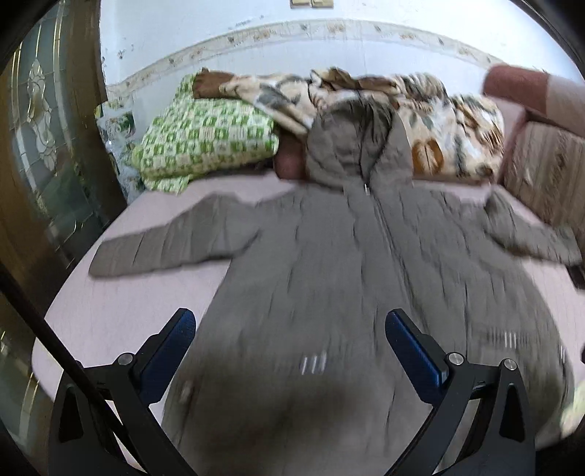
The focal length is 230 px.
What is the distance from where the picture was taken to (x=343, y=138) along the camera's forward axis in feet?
1.708

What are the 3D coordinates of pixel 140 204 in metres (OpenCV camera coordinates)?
(-0.507, -0.134, 0.626)

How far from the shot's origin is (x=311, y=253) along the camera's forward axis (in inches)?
13.08

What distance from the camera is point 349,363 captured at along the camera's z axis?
19.5 cm

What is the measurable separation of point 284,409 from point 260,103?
2.150 feet

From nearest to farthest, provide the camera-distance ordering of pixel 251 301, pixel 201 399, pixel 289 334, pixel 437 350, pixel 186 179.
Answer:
1. pixel 437 350
2. pixel 201 399
3. pixel 289 334
4. pixel 251 301
5. pixel 186 179

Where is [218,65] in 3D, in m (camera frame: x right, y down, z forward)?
(-0.306, -0.753, 0.690)

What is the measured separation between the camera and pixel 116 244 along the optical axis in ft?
1.365

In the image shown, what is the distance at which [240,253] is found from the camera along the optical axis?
0.354 metres

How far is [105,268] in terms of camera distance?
0.360 m

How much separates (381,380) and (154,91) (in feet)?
4.165

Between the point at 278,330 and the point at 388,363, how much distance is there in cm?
12.2

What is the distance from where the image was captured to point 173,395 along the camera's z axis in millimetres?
171

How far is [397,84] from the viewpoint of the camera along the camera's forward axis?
575 mm

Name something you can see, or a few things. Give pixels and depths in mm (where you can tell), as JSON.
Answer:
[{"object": "pink bed", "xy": [121, 304], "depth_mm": 306}, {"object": "glass-panelled door", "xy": [40, 147]}, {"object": "large grey-brown quilted hooded coat", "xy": [329, 264], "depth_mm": 308}, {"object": "leaf-print blanket", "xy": [431, 110], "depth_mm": 580}, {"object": "green checked pillow", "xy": [205, 139], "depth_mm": 553}]

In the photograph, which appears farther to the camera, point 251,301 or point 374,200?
point 374,200

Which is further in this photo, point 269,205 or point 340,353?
point 269,205

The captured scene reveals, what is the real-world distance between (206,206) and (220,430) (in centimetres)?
39.5
